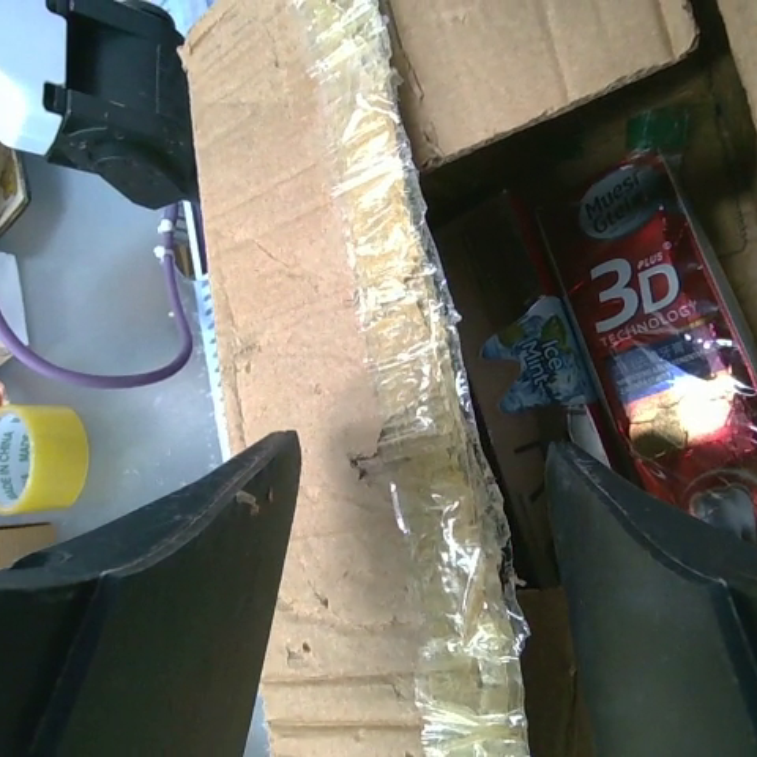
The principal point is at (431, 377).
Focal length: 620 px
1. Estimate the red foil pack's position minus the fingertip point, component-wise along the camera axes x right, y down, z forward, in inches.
[3.7, -0.9, 3.5]
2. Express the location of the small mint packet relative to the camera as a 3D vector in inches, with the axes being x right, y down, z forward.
[1.7, -0.4, 10.4]
